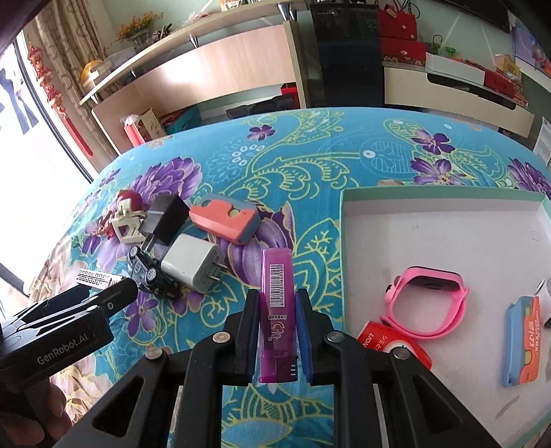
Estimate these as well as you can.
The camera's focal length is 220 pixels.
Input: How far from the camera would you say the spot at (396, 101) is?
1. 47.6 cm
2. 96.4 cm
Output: 2
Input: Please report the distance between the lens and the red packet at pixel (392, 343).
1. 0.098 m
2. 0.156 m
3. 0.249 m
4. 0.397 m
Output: 1
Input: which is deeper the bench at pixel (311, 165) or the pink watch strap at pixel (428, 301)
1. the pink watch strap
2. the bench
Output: 2
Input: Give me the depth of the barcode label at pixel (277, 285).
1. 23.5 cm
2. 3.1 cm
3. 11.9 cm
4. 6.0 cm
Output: 3
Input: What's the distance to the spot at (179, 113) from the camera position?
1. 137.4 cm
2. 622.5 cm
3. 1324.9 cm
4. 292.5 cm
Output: 1
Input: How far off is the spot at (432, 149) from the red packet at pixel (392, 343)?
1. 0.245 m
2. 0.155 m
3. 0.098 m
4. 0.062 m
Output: 1
